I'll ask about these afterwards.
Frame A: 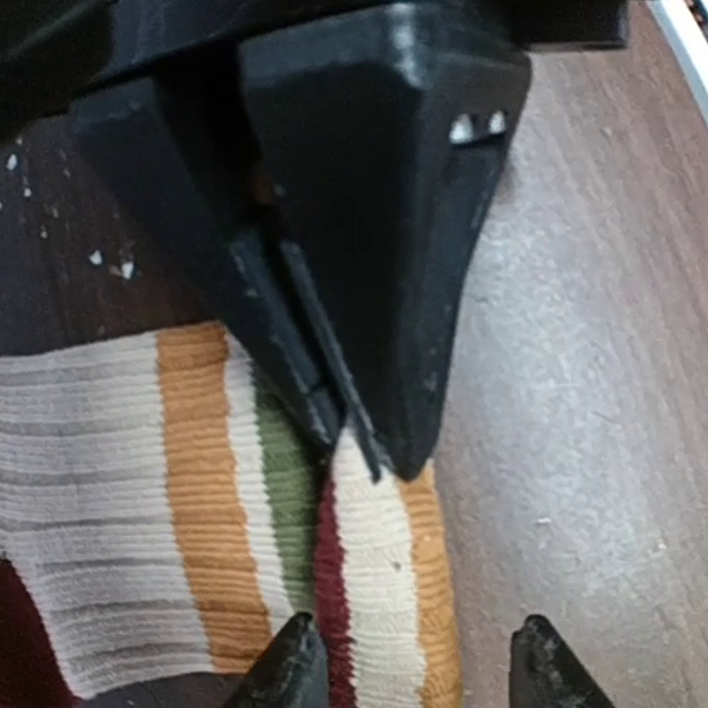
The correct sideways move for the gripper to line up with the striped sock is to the left.
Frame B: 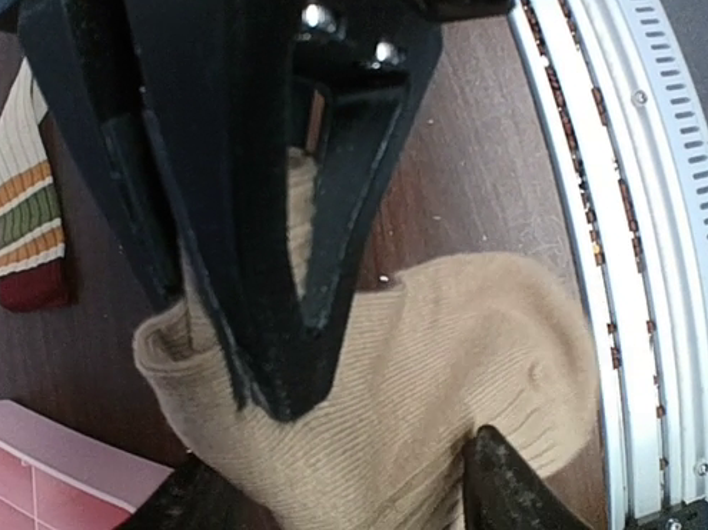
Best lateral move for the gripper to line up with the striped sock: left.
